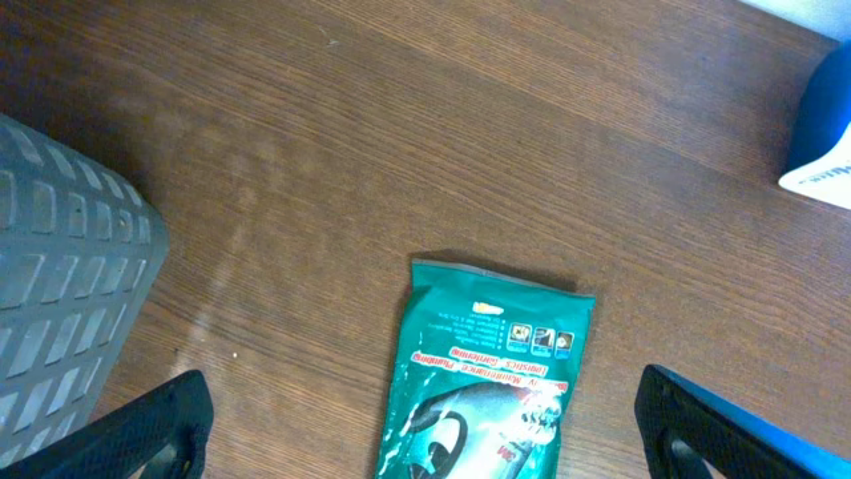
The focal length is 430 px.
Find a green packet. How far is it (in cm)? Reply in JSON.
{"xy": [495, 327], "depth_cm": 31.3}
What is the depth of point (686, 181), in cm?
35.6
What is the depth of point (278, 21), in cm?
34.9
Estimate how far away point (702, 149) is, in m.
0.36
